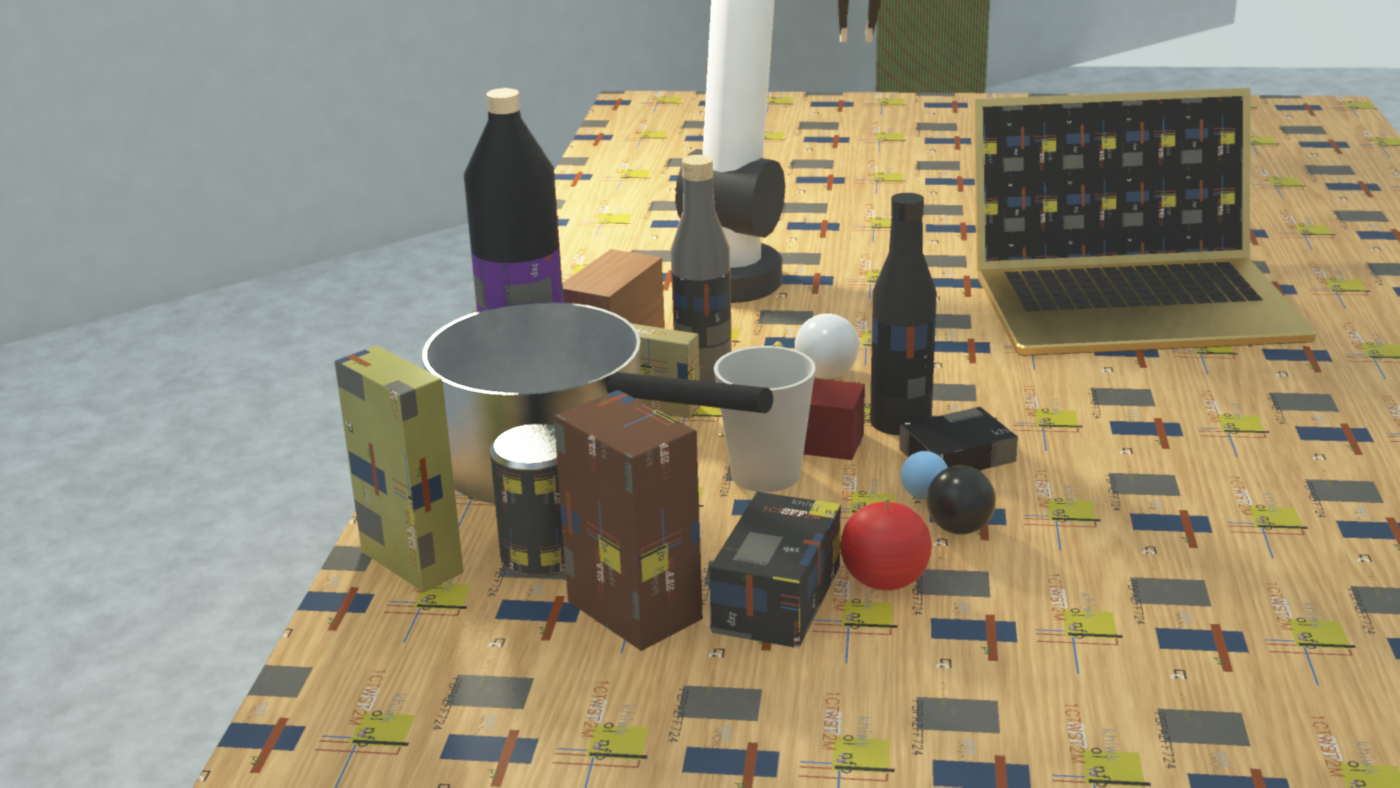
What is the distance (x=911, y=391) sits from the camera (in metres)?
1.566

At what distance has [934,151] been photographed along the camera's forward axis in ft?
7.672

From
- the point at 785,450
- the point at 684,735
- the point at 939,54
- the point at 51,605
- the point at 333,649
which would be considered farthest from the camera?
the point at 939,54

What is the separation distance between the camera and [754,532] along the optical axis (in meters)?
1.320

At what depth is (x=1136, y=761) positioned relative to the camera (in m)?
1.152

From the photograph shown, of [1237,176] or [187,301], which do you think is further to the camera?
[187,301]

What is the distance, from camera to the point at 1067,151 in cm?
190.3

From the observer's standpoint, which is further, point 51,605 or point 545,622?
point 51,605

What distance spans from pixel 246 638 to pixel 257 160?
170.8 centimetres

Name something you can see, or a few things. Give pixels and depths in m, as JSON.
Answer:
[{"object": "block", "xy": [835, 419], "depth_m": 1.533}, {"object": "ball", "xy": [921, 472], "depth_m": 1.455}]

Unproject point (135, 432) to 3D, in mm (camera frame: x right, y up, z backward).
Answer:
(-1208, -82, -3531)

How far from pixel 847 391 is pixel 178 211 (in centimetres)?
295.2

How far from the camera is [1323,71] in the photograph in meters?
5.685

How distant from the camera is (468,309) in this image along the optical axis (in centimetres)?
406.6

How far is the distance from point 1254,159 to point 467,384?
48.51 inches

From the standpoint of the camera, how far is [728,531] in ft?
4.725

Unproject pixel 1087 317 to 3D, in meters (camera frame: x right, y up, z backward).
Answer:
(0.421, 0.083, -1.791)

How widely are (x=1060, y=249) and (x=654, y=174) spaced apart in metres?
0.620
